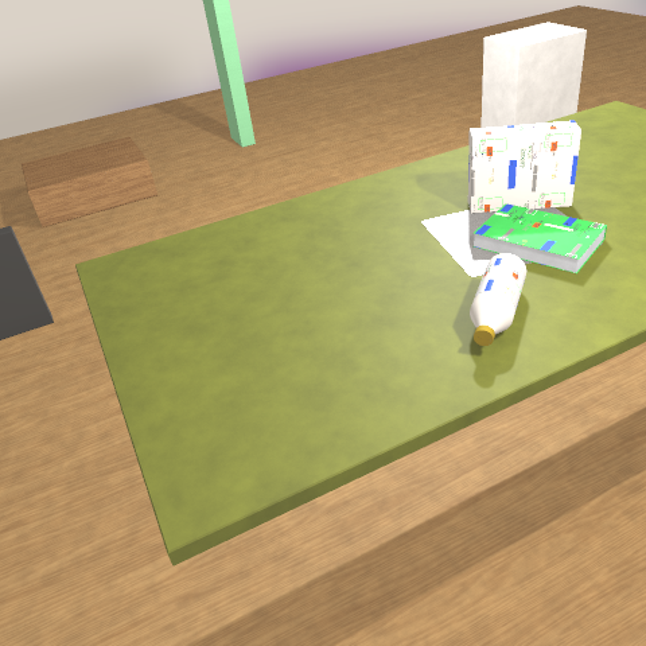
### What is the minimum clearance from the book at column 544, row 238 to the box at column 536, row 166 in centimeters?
2.6 cm

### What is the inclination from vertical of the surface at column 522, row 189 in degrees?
0°

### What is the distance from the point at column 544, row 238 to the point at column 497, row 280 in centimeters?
22.4 cm

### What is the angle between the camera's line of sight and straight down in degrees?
54°

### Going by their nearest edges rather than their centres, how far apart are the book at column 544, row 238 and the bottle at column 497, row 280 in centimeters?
8.7 cm

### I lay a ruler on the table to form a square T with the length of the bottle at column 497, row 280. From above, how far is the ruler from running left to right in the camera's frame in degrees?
28°

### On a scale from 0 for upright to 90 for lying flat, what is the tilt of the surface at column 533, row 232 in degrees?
90°

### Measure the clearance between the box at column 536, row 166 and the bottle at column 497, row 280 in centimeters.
27.5 cm

